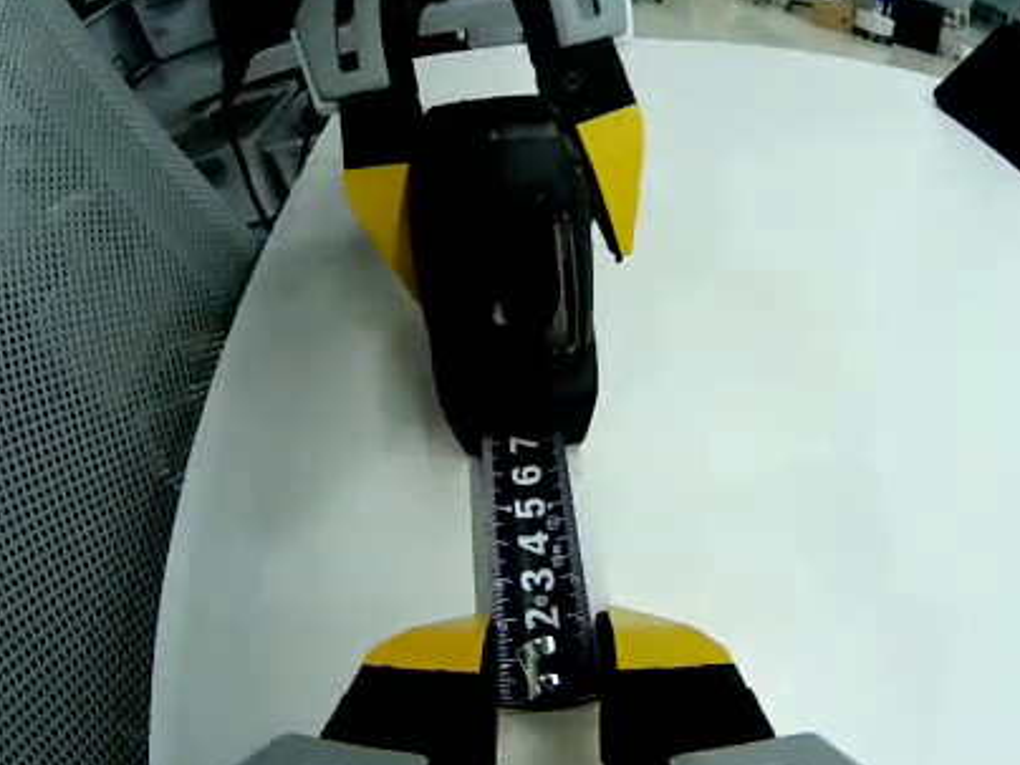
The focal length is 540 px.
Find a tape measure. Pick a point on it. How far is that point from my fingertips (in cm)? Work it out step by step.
Where the fingertips would meet: at (549, 611), depth: about 12.5 cm
Tape measure: at (539, 576), depth: about 12.2 cm
Forward = object depth - fingertip depth = 12.2 - 12.5 = -0.3 cm
Right of the fingertips: about -0.3 cm
Down from the fingertips: about -1.1 cm
Straight-line distance = sqrt(forward^2 + right^2 + down^2) = sqrt((-0.3)^2 + (-0.3)^2 + (-1.1)^2) = 1.2 cm
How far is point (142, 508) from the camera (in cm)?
15.7
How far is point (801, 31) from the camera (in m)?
2.970
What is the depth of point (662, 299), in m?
0.200
